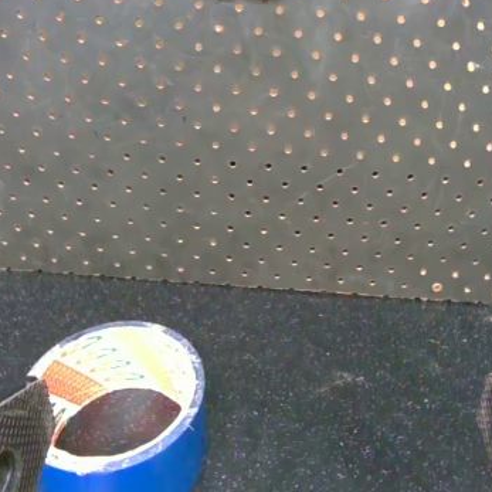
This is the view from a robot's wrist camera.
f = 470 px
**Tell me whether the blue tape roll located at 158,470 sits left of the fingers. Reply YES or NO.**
YES

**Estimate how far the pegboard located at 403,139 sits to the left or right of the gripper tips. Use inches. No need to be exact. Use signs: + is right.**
4

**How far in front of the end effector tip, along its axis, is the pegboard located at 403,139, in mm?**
246

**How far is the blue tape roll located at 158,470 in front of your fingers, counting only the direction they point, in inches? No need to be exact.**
2

